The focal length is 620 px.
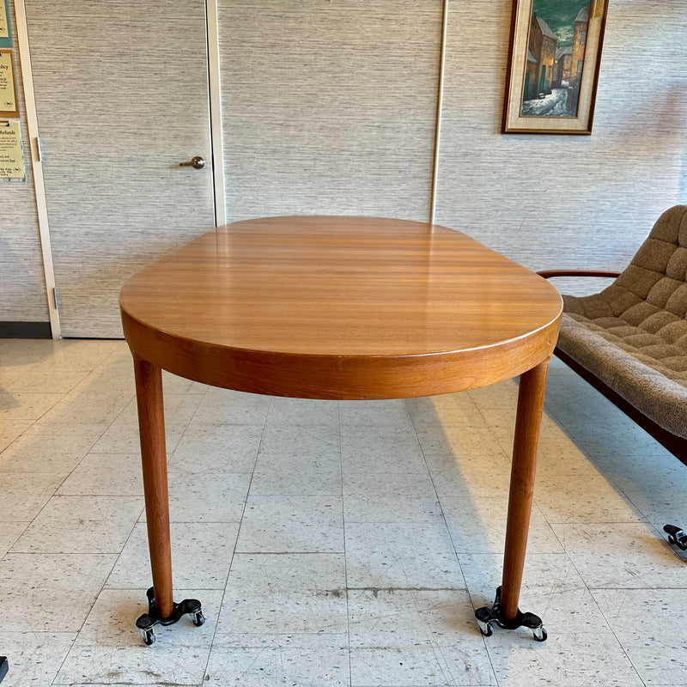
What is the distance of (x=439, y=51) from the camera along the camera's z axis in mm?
3488

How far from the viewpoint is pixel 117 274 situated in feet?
12.5

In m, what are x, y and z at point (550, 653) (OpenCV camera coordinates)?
(0.49, 0.73, 1.46)

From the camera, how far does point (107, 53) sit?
3441 millimetres

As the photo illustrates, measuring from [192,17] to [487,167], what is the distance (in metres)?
1.86

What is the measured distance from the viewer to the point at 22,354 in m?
3.58

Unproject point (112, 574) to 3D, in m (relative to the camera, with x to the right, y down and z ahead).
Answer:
(-0.64, 0.64, 1.72)

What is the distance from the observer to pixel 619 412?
9.59ft

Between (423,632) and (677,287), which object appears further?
(677,287)

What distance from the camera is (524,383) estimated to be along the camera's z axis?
139 centimetres

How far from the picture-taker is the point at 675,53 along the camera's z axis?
349cm

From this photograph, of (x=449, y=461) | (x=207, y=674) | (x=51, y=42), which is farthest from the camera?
(x=51, y=42)

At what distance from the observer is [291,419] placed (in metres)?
2.78

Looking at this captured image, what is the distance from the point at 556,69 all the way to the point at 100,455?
10.2 feet

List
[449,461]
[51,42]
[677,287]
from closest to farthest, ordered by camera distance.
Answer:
[449,461] < [677,287] < [51,42]

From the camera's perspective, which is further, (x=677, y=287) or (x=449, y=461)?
(x=677, y=287)

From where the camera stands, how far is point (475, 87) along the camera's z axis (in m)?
3.54

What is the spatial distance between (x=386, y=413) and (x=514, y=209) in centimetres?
165

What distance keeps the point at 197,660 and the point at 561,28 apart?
354 centimetres

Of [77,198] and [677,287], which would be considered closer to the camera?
[677,287]

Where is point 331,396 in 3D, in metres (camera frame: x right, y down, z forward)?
(-0.02, 0.09, 1.10)

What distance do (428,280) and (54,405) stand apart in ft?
6.57

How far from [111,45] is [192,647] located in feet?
10.6
